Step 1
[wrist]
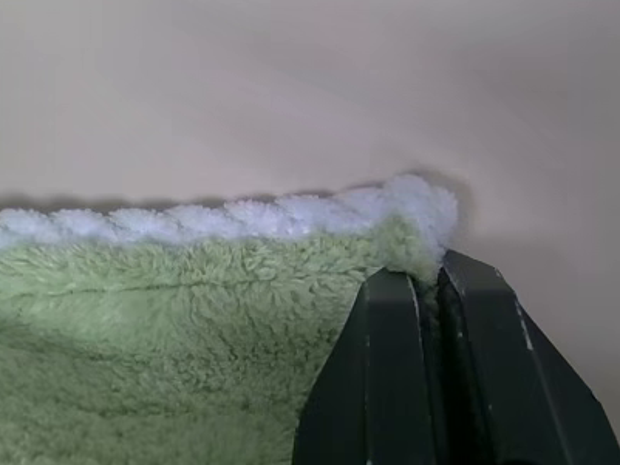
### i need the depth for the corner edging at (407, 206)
0.093m

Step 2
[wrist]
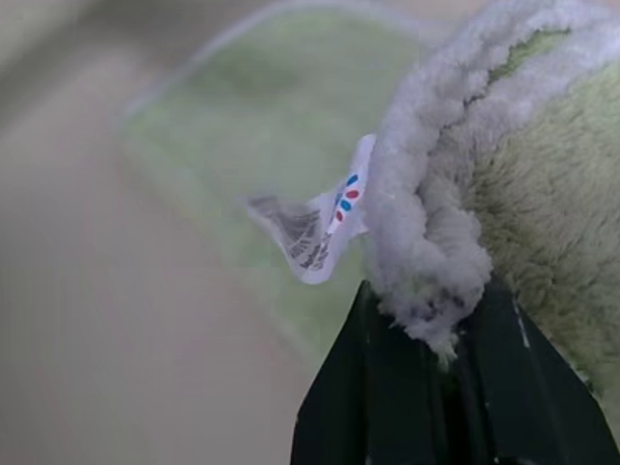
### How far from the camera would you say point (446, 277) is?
0.070m

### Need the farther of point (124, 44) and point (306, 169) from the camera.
point (124, 44)

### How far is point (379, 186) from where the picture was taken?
0.078m

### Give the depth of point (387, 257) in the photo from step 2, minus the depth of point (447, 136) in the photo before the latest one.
-0.030m

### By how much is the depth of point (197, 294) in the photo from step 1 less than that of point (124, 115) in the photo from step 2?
0.177m

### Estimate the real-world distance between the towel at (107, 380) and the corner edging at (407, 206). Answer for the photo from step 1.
0.053m

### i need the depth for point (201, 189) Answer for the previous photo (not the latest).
0.100m

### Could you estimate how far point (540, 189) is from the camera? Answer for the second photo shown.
0.095m

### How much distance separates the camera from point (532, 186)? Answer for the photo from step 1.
0.098m

